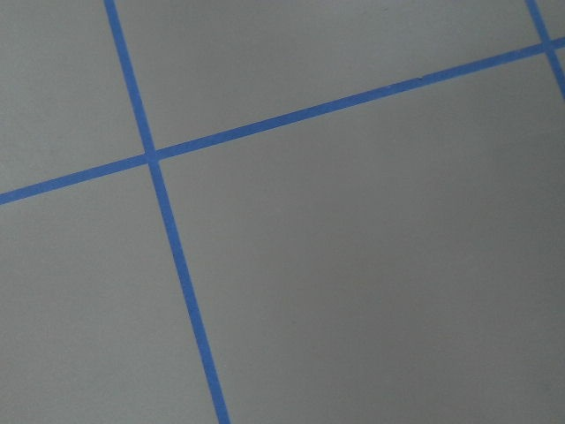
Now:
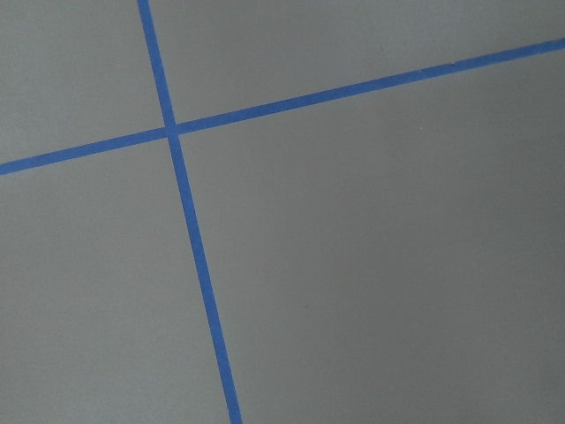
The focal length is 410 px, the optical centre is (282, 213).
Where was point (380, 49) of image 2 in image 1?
[350, 67]
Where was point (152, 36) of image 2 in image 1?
[129, 67]
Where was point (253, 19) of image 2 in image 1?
[226, 46]
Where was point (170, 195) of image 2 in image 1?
[153, 220]
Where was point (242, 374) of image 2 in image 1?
[232, 393]
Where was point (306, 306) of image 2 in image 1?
[292, 322]
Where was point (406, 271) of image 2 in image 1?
[388, 281]
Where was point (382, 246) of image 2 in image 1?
[363, 258]
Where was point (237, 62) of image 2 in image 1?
[212, 87]
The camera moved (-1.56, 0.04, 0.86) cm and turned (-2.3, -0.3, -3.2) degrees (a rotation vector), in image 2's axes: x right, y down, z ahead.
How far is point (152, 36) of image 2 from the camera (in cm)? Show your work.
Same point in image 1: (129, 67)
Lens distortion: small
With the camera's turn undone = (129, 67) rotated by (2.3, 0.3, 3.2) degrees = (138, 40)
Shift in x = 138 - 152 = -14 px
Pixels from centre = 138 - 282 = -144 px
Depth = (focal length * move right - pixels from centre * move ahead) / shift = (410 * (-1.56) - (-144) * 0.86) / (-14) = (-639.6 - (-123.84)) / (-14) = -515.76 / (-14) = 36.8 cm
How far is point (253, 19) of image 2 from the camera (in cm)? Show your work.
Same point in image 1: (226, 46)
Lens distortion: small
With the camera's turn undone = (226, 46) rotated by (2.3, 0.3, 3.2) degrees = (237, 24)
Shift in x = 237 - 253 = -16 px
Pixels from centre = 237 - 282 = -45 px
Depth = (focal length * move right - pixels from centre * move ahead) / shift = (410 * (-1.56) - (-45) * 0.86) / (-16) = (-639.6 - (-38.7)) / (-16) = -600.9 / (-16) = 37.6 cm
